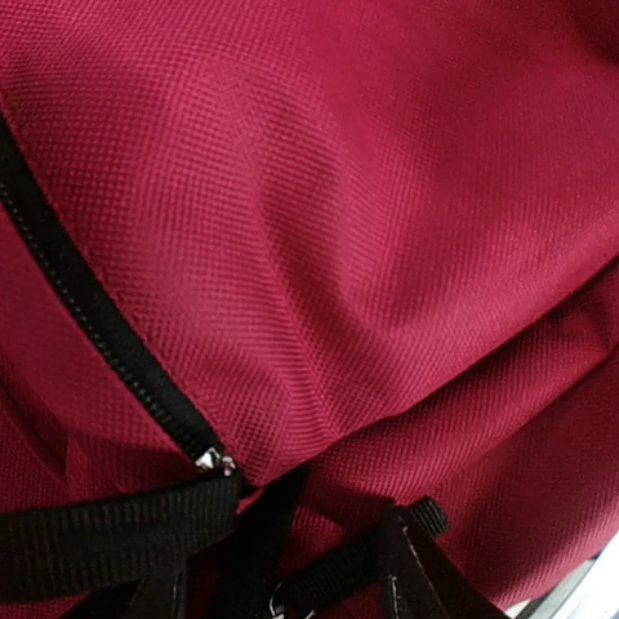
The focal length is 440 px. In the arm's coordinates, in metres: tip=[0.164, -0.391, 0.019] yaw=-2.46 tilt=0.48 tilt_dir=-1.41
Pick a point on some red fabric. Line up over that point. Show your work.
Red fabric: at (402, 232)
Where the gripper would land: (292, 523)
Offset right in the picture: about 0.016 m
Offset up in the picture: about 0.064 m
Picture right, in the arm's axes = (cos(yaw), sin(yaw)) = (cos(-2.46), sin(-2.46)) = (-0.777, -0.630)
Picture up, in the arm's axes = (-sin(yaw), cos(yaw)) = (0.630, -0.777)
Move = offset right * picture right + offset up * picture up = 0.016 * (-0.777, -0.630) + 0.064 * (0.630, -0.777) = (0.028, -0.060) m
Target = tip + move = (0.164, -0.391) + (0.028, -0.060) = (0.192, -0.451) m
Length of the move = sqrt(0.028^2 + (-0.060)^2) = 0.066 m
Lined up already (within 0.02 m)? 0.066 >= 0.02, so no
